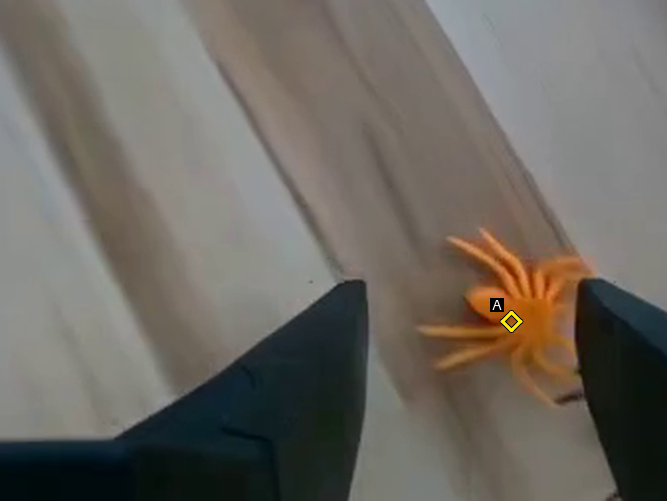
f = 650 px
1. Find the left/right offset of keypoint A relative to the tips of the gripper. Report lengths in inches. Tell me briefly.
0.3 in to the right to line up with keypoint A.
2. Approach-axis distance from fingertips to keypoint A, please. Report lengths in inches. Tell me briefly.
0.4 in or so.
